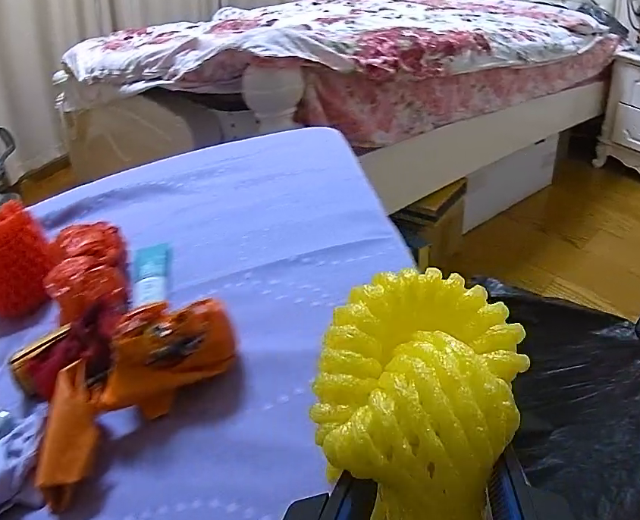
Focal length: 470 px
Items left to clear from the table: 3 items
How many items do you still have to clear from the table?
3 items
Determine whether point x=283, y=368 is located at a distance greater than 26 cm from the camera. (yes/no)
no
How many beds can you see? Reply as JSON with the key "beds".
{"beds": 1}
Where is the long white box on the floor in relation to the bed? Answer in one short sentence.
The long white box is under the bed.
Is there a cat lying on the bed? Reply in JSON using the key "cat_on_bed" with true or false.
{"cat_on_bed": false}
